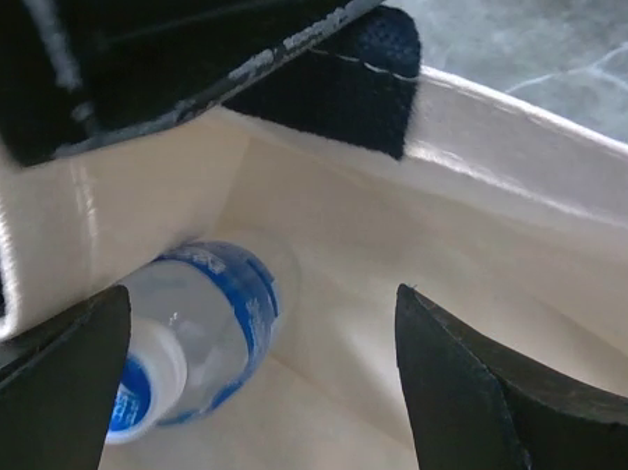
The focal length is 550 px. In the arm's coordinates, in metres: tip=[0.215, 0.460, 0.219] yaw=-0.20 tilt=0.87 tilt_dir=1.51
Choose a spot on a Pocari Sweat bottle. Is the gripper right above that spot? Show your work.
Pocari Sweat bottle: pixel (214, 303)
Spot straight below the gripper: (325, 256)
Gap right in the picture ≈ -0.023 m
Gap up in the picture ≈ -0.007 m
Picture right, in the arm's axes = (cos(yaw), sin(yaw)) = (cos(-0.20), sin(-0.20)) = (0.980, -0.199)
Picture up, in the arm's axes = (-sin(yaw), cos(yaw)) = (0.199, 0.980)
Move = gap right * picture right + gap up * picture up = -0.023 * (0.980, -0.199) + (-0.007) * (0.199, 0.980) = (-0.024, -0.002) m
Target = tip + move = (0.215, 0.460) + (-0.024, -0.002) = (0.191, 0.458) m
Length of the move = sqrt((-0.024)^2 + (-0.002)^2) = 0.024 m
Lined up (within 0.02 m)? 0.024 >= 0.02, so no
